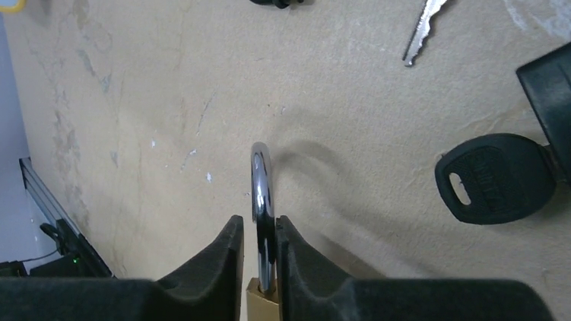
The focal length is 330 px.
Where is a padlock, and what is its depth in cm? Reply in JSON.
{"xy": [262, 300], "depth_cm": 14.7}
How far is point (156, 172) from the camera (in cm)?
27.4
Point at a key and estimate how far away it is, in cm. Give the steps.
Location: (497, 163)
Edges: (485, 136), (507, 221)
Span in the image = √((507 − 485)² + (221 − 136)²) = 88 px
Physical span ≈ 2.6 cm
Distance from the camera = focal length × physical span ÷ span in the image = 330 × 2.6 ÷ 88 = 9.8 cm
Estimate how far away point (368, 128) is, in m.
0.137
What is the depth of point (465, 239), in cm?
12.2
